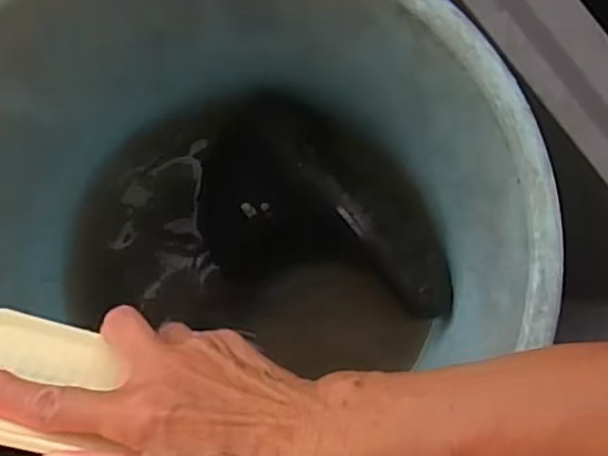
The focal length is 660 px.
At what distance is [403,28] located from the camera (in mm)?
359

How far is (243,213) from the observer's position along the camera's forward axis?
50.3cm

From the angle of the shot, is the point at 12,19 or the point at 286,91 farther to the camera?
the point at 286,91

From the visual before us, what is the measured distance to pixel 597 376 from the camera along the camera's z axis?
249 mm

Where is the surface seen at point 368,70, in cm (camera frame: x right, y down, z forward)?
(4.3, -10.1, 42.9)

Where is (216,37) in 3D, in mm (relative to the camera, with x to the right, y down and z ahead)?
(-51, -117, 429)

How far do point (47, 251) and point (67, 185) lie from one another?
0.153ft

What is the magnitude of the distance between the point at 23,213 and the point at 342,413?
268 mm

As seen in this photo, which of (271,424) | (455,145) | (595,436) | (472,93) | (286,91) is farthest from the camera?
(286,91)

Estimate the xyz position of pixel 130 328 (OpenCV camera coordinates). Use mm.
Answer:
(-74, 45, 300)

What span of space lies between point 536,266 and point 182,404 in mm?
179

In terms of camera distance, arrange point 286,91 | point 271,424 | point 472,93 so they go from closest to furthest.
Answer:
point 271,424 → point 472,93 → point 286,91

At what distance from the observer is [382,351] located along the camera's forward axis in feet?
1.671

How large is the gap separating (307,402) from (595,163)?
10.57 inches

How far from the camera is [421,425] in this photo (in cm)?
25.3

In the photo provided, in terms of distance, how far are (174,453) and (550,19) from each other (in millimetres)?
354

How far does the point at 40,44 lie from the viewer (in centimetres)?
38.5

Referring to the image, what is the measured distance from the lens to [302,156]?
491mm

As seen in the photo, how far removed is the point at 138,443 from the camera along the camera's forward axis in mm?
267

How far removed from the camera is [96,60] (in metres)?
0.416

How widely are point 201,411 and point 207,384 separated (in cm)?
1.2

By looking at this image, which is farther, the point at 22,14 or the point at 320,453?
the point at 22,14

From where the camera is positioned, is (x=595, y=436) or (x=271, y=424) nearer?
(x=595, y=436)
